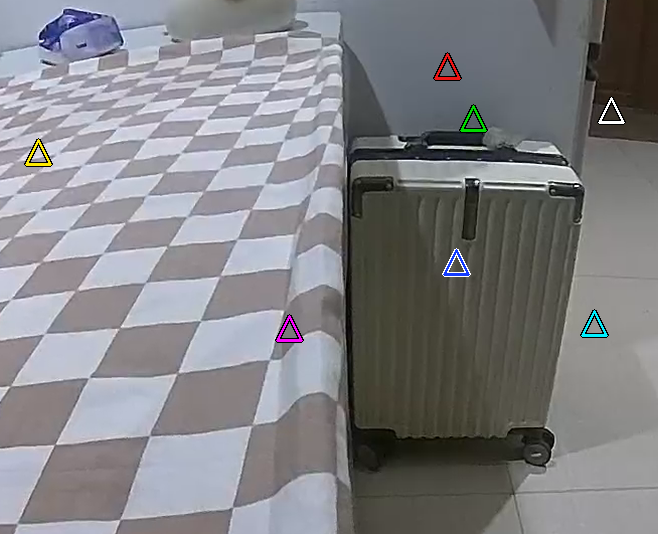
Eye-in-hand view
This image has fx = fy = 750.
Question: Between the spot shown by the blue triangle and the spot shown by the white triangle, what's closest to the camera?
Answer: The spot shown by the blue triangle.

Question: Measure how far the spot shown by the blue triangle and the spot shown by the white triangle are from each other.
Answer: Approx. 2.6 m.

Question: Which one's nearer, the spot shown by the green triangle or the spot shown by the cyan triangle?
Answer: The spot shown by the green triangle.

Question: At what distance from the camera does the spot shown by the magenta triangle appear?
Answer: Approx. 0.3 m.

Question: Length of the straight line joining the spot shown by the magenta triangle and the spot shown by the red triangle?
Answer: Approx. 1.0 m.

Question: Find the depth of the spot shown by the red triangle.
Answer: Approx. 1.2 m.

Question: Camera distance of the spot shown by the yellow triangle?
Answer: Approx. 0.6 m.

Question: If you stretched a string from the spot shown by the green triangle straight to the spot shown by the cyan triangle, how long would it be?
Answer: Approx. 0.7 m.

